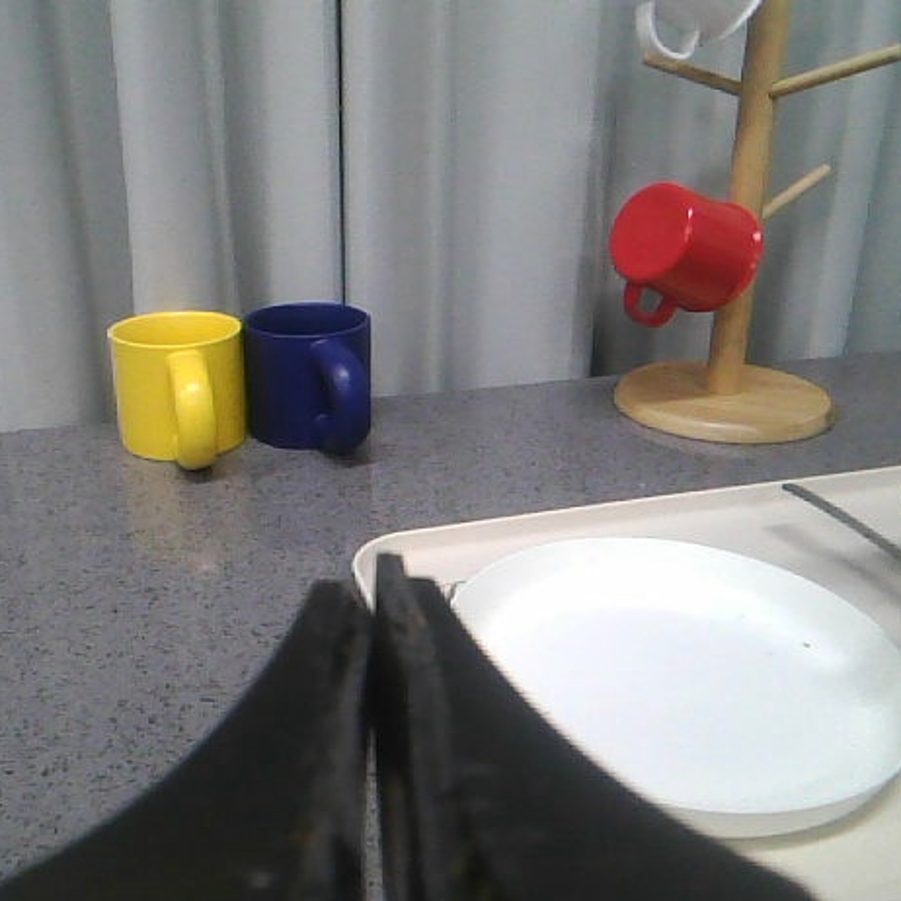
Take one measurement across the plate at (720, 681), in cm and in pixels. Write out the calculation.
True span ≈ 18.0 cm
Edge pixels: (515, 554), (881, 784)
Span in the image = √((881 − 515)² + (784 − 554)²) = 432 px
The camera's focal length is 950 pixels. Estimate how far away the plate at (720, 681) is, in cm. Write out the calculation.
Distance = focal length × true span / span in the image = 950 × 18.0 / 432 = 39.6 cm
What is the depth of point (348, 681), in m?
0.093
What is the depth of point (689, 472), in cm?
60.2
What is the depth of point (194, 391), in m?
0.582
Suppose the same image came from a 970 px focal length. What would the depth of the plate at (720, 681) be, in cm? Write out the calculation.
Distance = focal length × true span / span in the image = 970 × 18.0 / 432 = 40.4 cm
